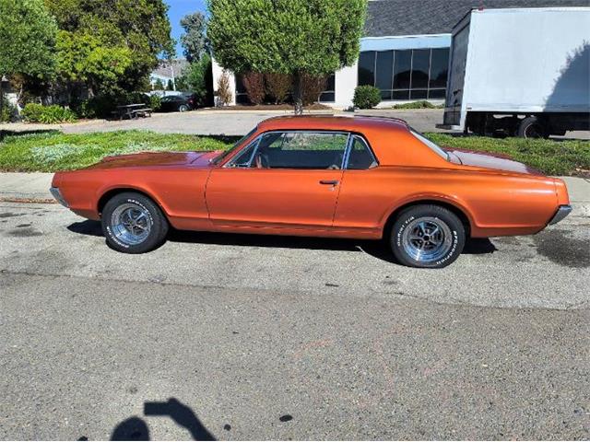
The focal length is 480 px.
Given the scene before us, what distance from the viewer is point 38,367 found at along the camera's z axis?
3072 mm

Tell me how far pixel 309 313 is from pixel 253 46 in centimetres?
752

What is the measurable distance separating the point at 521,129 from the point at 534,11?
2909 millimetres

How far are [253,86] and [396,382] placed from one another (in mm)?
32223

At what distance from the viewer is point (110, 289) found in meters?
4.24

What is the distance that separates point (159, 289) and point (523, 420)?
296 cm

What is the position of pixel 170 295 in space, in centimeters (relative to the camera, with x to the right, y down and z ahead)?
(-106, 63, 412)

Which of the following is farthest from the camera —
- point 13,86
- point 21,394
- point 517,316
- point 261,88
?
point 261,88

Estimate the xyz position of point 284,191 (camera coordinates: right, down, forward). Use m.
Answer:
(-0.10, -0.28, 4.59)

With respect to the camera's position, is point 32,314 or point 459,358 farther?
point 32,314

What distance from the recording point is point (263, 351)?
3242 millimetres

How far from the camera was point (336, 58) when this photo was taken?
10.3 metres

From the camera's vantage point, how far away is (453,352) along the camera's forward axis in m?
3.21

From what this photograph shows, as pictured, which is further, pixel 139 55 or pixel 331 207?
pixel 139 55

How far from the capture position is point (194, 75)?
3916cm

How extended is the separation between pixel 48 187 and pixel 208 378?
663cm

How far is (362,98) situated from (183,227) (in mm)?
28820

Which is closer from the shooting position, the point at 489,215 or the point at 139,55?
the point at 489,215

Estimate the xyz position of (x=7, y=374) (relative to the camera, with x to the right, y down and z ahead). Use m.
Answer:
(-1.78, 0.95, 3.00)

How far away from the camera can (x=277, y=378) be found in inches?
116

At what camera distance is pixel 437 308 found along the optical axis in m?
3.85

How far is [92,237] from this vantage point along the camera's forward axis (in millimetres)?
5727

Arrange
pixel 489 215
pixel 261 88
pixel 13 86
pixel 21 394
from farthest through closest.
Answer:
1. pixel 261 88
2. pixel 13 86
3. pixel 489 215
4. pixel 21 394
